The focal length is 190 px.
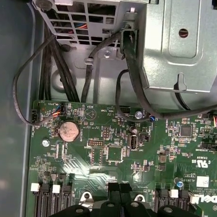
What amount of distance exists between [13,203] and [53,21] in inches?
6.50

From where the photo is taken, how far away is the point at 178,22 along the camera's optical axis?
0.386ft

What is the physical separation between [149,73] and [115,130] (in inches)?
3.70

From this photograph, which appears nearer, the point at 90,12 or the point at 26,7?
the point at 90,12

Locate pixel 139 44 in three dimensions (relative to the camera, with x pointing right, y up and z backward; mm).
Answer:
(21, 43, -127)

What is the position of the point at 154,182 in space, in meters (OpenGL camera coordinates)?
(0.049, -0.078, -0.199)

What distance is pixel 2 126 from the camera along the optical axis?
0.470 ft

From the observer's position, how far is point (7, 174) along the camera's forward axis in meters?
0.155

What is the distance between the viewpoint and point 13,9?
14.7 centimetres

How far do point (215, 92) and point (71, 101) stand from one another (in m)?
0.163

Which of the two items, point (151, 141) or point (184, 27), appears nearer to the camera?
point (184, 27)

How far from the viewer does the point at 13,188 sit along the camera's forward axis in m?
0.167

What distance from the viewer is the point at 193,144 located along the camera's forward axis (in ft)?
0.660

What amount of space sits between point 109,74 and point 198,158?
0.435 ft

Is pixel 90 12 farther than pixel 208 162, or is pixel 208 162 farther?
pixel 208 162

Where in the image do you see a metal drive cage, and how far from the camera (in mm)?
(181, 47), 118 mm

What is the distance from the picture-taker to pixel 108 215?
9.3 centimetres

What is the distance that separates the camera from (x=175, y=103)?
21.5 centimetres
